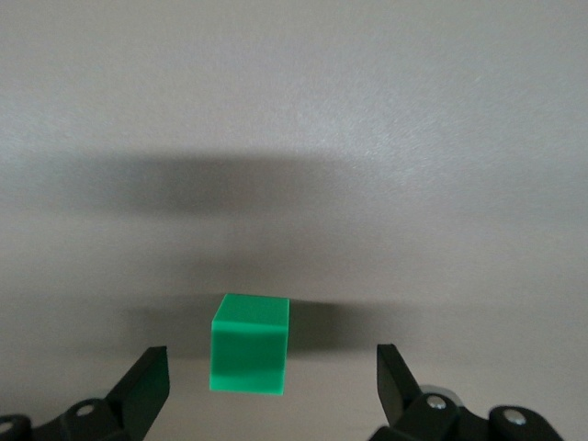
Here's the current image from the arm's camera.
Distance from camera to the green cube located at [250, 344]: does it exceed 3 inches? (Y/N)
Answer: Y
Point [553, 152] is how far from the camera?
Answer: 6.9 inches
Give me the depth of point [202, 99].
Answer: 6.7 inches
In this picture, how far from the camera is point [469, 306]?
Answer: 7.5 inches
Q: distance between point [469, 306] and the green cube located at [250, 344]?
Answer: 4.6 inches
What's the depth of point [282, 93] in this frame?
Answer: 6.7 inches
